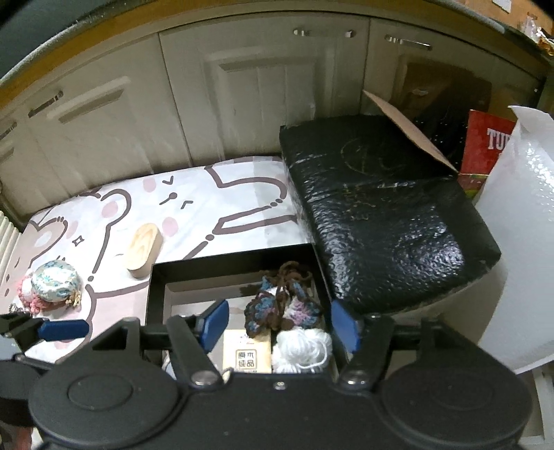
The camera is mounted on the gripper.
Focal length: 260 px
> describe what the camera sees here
A black gripper with blue fingertips is over an open black box of small items on a cartoon-print cloth, with a shiny black package to the right and pale cabinets behind.
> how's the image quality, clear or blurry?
Mostly clear and well lit
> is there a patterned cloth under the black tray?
Yes, there is
> What depth does the camera see the black open box located at (152, 287) at (inches)?
10.5
